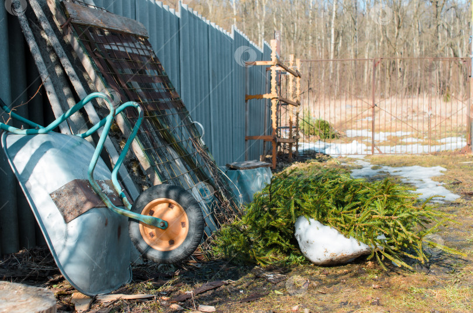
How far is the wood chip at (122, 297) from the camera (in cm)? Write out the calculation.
Edges: (95, 298), (155, 296)
True span: about 37.1 cm
Apparent span = sqrt((155 - 95)^2 + (298 - 296)^2) = 60 px
Focal length: about 420 px
Distance = focal length * true span / apparent span = 420 * 37.1 / 60 = 259.7 cm
